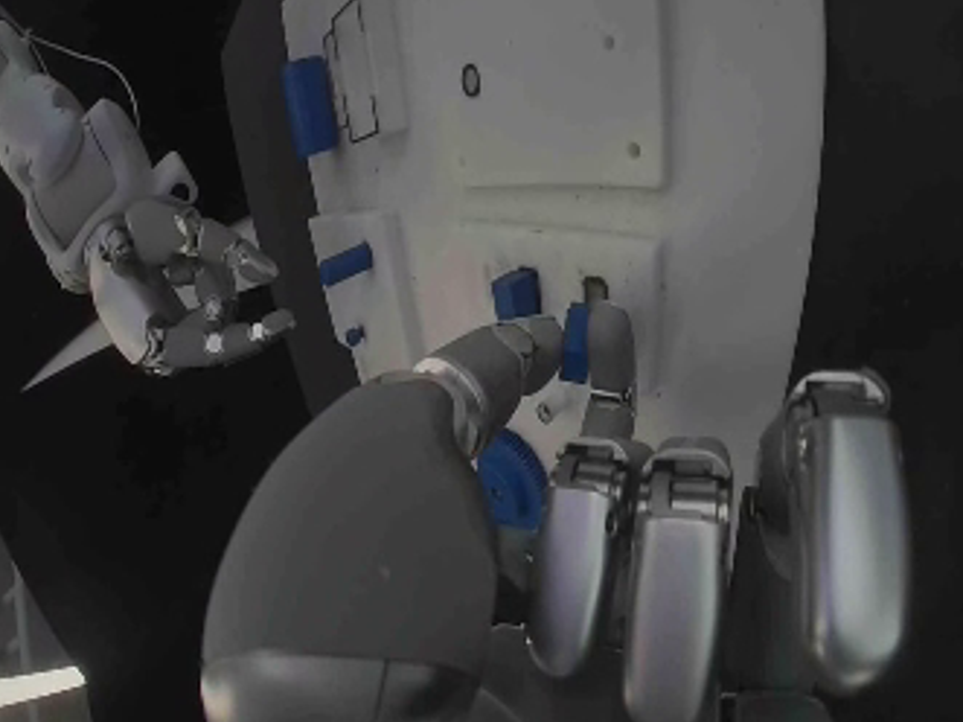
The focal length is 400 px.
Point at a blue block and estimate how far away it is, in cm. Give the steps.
Position in the image: (315, 126)
Opposite edges: (301, 59), (319, 153)
Span in the image = sqrt((319 - 301)**2 + (153 - 59)**2) = 96 px
Actual span ~ 5.7 cm
Distance from the camera = focal length * actual span / span in the image = 400 * 5.7 / 96 = 23.8 cm
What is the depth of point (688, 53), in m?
0.096
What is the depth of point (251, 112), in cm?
39.9
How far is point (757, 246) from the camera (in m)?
0.106
